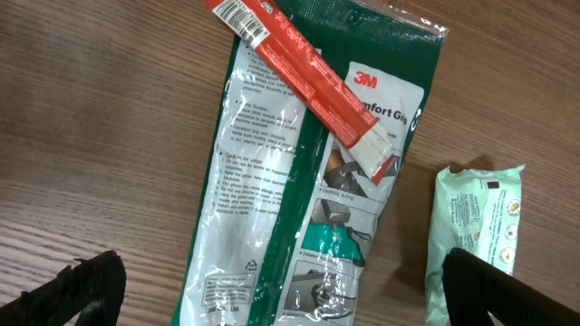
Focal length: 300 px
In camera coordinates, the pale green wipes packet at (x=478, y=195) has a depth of 20.6 centimeters.
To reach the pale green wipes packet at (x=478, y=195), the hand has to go right.
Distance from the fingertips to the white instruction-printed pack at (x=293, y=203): 10.5 centimeters.
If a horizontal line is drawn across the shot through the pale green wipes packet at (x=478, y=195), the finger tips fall below it.
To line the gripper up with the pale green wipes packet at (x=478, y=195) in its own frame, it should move 13.3 centimeters right and 3.9 centimeters down.
